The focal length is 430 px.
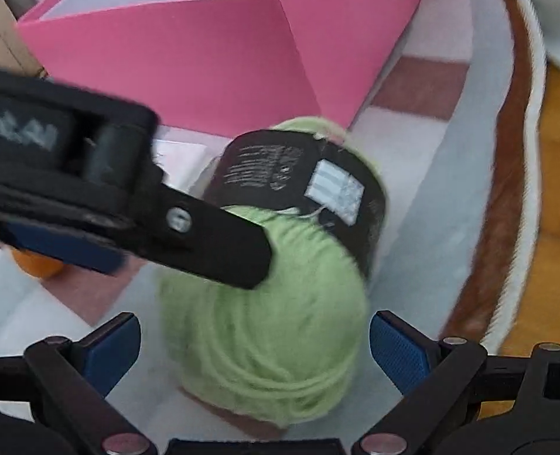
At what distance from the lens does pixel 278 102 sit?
22.7 centimetres

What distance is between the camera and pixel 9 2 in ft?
1.643

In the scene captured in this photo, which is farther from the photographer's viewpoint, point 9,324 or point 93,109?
point 9,324

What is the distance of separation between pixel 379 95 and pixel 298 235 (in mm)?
176

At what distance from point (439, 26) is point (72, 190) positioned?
1.033 feet

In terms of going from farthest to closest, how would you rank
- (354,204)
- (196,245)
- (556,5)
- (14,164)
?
(556,5) → (354,204) → (196,245) → (14,164)

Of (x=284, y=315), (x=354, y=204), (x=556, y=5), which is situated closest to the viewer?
(x=284, y=315)

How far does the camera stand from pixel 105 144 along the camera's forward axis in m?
0.068

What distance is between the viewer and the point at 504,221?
0.196 meters

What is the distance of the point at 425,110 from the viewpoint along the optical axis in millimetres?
257

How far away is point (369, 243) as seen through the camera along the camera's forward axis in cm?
15.3

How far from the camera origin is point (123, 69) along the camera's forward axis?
0.899 ft

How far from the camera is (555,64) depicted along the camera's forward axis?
0.839 ft

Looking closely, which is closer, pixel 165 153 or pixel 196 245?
pixel 196 245

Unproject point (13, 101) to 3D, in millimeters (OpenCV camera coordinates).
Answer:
(-43, -20, 59)

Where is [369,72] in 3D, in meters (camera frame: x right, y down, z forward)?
(0.058, -0.098, 0.262)

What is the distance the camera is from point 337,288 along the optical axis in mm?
137

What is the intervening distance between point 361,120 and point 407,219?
8.3cm

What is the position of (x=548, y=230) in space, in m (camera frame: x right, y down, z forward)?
(0.136, 0.002, 0.190)

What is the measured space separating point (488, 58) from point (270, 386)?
0.259 m

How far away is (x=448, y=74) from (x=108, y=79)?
0.247m

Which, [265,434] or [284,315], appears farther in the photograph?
[265,434]

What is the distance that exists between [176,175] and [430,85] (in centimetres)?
17.6
